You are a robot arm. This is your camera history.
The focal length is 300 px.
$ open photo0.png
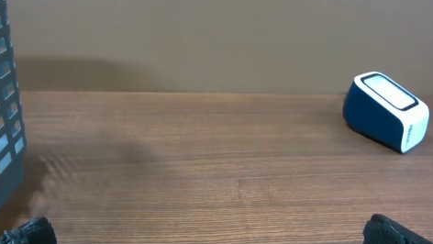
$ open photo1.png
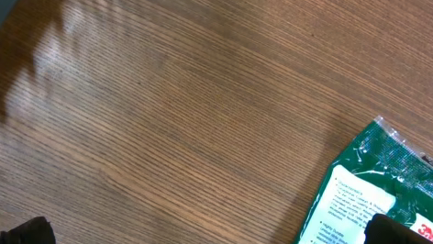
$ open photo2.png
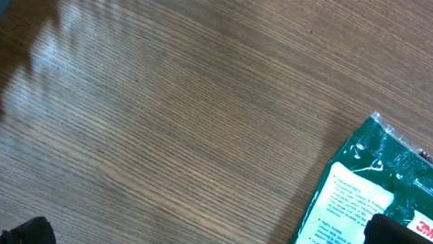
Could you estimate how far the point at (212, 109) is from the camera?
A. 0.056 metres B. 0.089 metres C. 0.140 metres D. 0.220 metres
D
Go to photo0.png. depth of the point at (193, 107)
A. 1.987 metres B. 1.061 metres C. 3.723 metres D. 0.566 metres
D
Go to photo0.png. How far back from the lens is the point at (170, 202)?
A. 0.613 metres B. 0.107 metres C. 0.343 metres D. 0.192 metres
C
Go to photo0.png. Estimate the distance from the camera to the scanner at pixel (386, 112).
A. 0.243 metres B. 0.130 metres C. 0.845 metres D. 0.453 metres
D
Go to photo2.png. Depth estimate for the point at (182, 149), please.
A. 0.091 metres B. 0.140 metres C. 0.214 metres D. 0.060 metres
C
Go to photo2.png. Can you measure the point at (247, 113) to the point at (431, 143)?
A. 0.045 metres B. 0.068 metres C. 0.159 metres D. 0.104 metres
C
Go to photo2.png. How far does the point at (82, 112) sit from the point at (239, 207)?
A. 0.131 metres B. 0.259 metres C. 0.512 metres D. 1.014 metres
A
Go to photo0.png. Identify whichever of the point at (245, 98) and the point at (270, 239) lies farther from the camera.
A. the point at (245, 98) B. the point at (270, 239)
A
